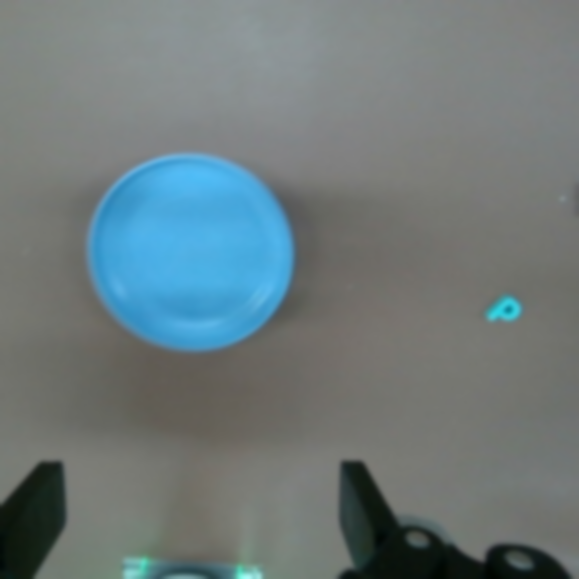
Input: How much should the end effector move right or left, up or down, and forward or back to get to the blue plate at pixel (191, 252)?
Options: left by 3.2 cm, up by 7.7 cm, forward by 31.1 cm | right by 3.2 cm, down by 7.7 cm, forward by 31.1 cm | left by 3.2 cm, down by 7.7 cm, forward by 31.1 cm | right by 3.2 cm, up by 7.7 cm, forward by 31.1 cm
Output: left by 3.2 cm, up by 7.7 cm, forward by 31.1 cm
